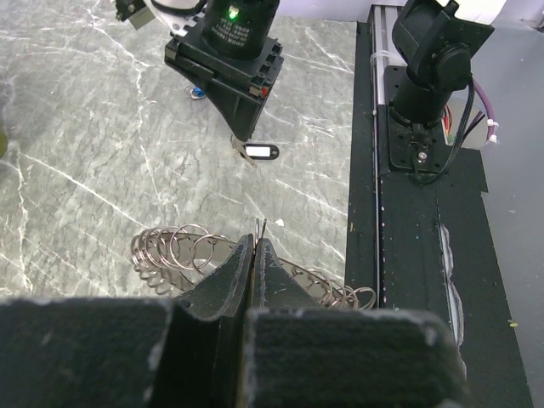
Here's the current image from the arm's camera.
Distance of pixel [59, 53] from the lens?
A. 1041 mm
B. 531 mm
B.
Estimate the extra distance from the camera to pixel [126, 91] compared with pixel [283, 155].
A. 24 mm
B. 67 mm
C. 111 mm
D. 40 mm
B.
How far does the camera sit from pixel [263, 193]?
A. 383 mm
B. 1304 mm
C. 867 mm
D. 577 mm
A.
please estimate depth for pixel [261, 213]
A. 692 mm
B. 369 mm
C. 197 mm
B.
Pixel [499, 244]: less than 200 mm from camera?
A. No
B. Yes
A.
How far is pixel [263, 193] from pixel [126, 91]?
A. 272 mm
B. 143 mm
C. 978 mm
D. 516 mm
A.
